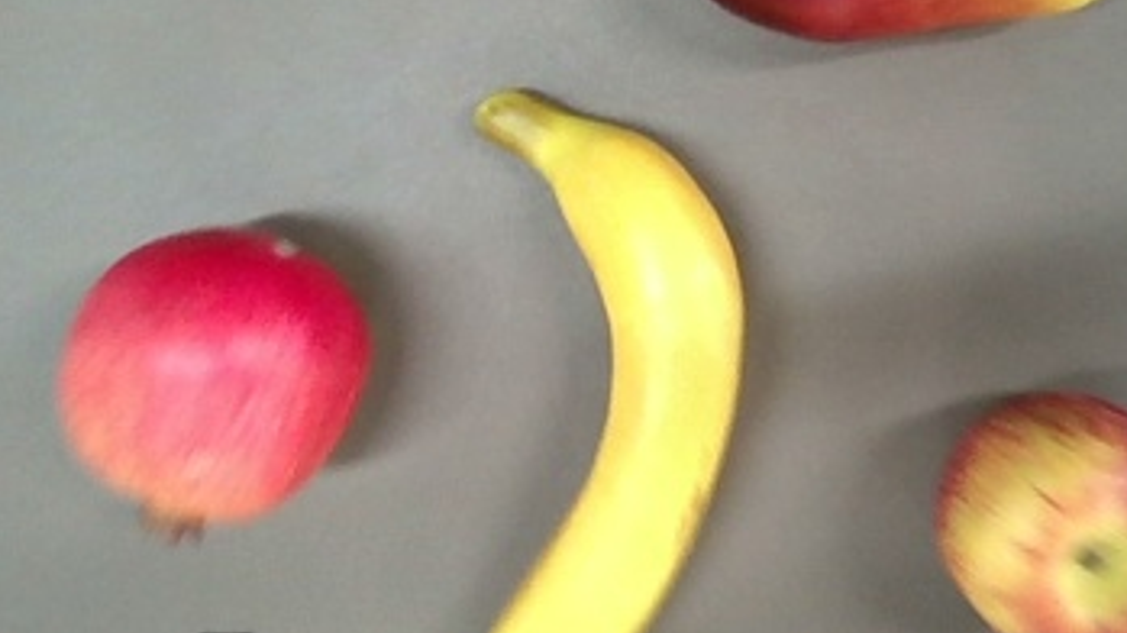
### Which side of the image would the larger plain red fruit @ [214, 373] move toward on its way to the apple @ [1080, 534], the left or the right?
right

### If the apple were picked up and set down at the banana, which way would it have moved across the image: left or right?
left

### Is the larger plain red fruit @ [214, 373] too wide to fit between gripper fingers that open to 0.1 m?
No

### Considering only the image's vertical axis, to reach the larger plain red fruit @ [214, 373], which way does the banana need to move?
down

